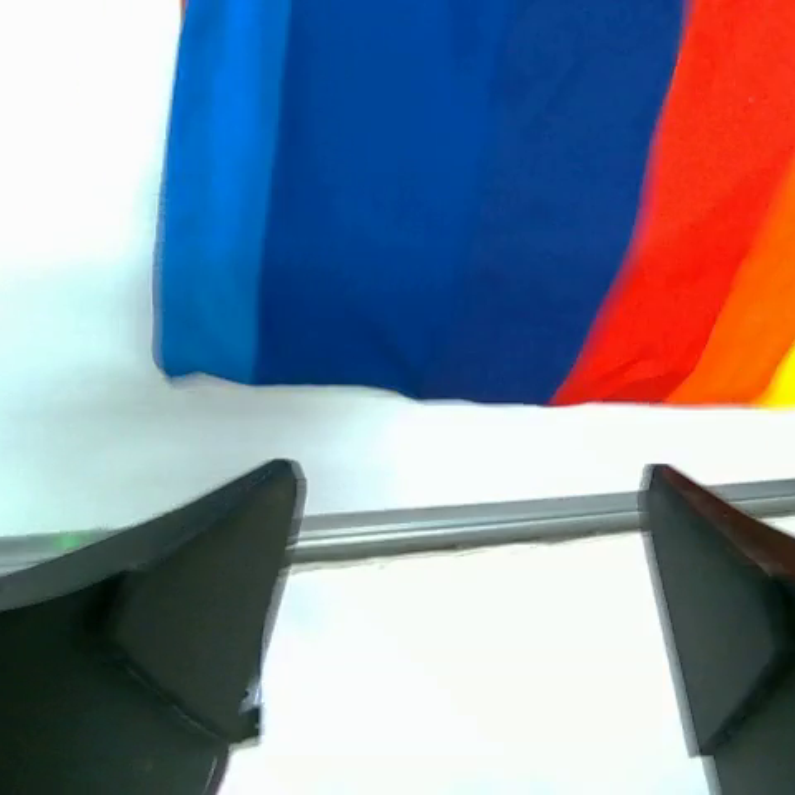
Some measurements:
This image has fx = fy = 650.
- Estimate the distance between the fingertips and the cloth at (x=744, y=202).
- The cloth at (x=744, y=202) lies roughly 0.237 meters from the fingertips.
